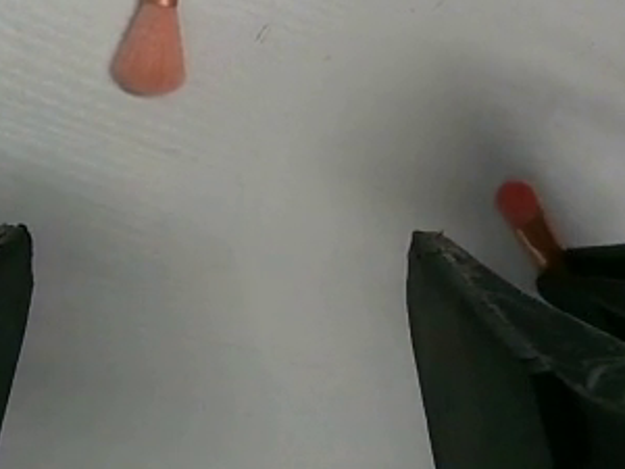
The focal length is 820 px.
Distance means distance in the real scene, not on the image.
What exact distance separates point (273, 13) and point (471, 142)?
0.097m

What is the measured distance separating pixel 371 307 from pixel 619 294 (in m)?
0.089

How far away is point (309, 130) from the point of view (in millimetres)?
290

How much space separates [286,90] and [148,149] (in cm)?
5.2

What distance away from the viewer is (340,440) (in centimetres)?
33.7

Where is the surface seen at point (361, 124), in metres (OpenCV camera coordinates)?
(0.018, -0.041, 0.298)

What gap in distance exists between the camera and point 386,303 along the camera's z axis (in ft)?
1.069

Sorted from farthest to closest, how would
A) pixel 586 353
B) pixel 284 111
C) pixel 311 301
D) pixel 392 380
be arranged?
1. pixel 392 380
2. pixel 311 301
3. pixel 284 111
4. pixel 586 353

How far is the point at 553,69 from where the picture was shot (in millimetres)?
325

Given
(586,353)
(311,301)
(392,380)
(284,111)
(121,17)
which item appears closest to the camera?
(586,353)

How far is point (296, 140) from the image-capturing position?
29.0 cm

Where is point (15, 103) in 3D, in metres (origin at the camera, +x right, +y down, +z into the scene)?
(-0.093, -0.041, 0.247)

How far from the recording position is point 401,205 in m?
0.315

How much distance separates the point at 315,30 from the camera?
0.917 feet

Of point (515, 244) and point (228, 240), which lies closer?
point (228, 240)

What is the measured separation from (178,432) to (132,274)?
66mm

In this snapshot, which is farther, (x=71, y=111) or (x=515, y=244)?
(x=515, y=244)

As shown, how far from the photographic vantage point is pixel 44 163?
10.07 inches

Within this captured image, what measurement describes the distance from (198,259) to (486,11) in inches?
5.54

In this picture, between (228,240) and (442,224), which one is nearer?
(228,240)

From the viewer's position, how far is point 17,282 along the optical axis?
0.141 metres

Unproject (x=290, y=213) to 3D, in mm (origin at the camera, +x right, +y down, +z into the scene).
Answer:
(-8, -8, 297)

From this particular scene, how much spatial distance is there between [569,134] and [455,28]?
72 millimetres
